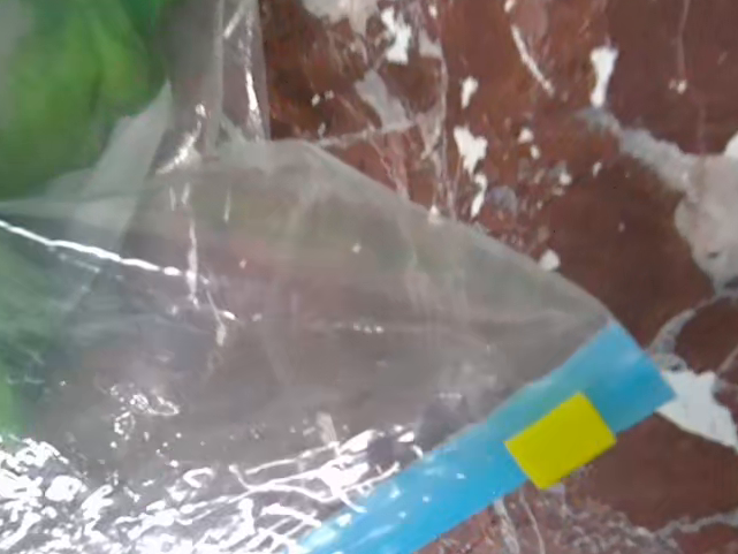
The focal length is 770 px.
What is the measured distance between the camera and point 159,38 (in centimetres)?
20.1

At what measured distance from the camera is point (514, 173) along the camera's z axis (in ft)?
0.551

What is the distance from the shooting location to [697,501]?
143 mm

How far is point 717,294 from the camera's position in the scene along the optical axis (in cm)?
14.6

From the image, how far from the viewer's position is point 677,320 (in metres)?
0.149

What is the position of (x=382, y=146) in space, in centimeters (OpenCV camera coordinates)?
(0.2, -2.7, 18.4)

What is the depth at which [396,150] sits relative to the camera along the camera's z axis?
183mm

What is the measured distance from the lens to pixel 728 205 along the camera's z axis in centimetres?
14.8

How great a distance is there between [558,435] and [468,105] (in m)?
0.078

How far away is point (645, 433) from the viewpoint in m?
0.149

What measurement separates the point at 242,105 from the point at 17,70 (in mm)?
55

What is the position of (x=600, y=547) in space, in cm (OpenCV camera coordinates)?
(4.4, 4.9, 15.0)

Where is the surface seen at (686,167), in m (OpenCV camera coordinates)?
(0.056, -0.017, 0.152)

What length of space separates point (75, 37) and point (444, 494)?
0.426ft

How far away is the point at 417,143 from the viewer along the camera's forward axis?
0.590 ft
